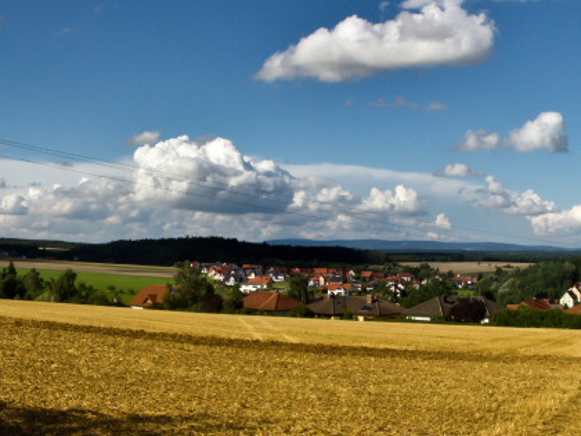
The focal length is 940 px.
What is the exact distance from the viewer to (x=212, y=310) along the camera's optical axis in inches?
3107

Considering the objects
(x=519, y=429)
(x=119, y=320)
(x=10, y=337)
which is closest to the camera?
(x=519, y=429)

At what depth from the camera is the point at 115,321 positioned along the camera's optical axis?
159ft

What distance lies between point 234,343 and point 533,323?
44836 mm

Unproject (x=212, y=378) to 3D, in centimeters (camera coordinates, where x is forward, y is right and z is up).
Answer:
(2276, -152, -359)

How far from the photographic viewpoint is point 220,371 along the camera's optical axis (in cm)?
2470

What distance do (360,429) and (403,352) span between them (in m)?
22.4

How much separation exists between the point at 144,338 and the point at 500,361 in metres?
12.3

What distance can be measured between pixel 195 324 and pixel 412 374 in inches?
981

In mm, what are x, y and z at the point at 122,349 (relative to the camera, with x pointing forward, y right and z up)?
(29645, -4302, -3734)

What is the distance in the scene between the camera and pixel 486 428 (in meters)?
15.5

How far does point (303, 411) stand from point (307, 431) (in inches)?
95.1

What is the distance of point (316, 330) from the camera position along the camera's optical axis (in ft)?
171

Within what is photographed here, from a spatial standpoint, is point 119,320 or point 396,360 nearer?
point 396,360

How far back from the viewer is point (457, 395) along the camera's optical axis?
2086cm

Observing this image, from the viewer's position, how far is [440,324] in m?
71.6

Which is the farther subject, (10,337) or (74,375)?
(10,337)

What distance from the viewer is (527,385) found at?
24037 mm

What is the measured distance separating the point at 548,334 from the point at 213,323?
21.5 metres

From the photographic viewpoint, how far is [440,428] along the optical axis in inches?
608

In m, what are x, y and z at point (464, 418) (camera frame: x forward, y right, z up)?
(16.76, 3.02, -3.59)

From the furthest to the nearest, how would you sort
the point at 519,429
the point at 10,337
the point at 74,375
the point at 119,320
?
1. the point at 119,320
2. the point at 10,337
3. the point at 74,375
4. the point at 519,429
